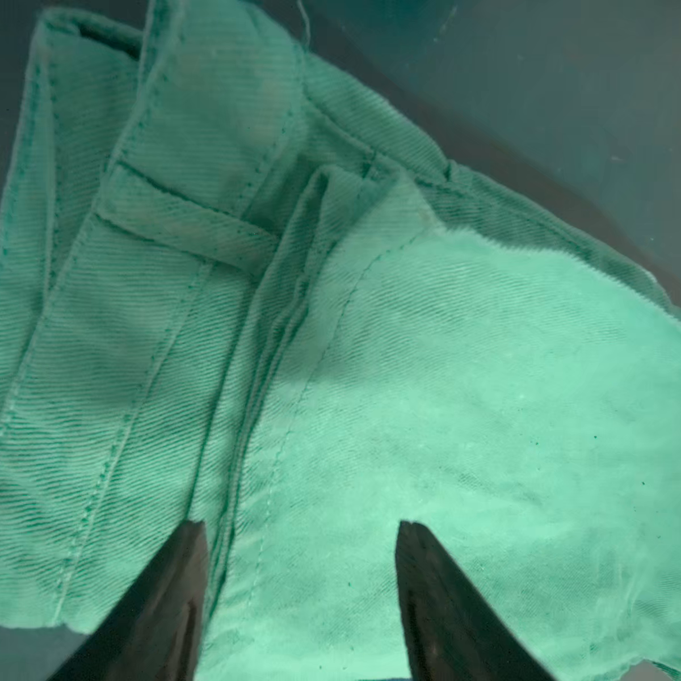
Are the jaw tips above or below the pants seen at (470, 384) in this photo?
below
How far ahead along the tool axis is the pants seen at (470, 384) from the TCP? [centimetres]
6.3 centimetres
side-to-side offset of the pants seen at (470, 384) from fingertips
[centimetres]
6.5 centimetres right
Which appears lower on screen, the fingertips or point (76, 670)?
point (76, 670)
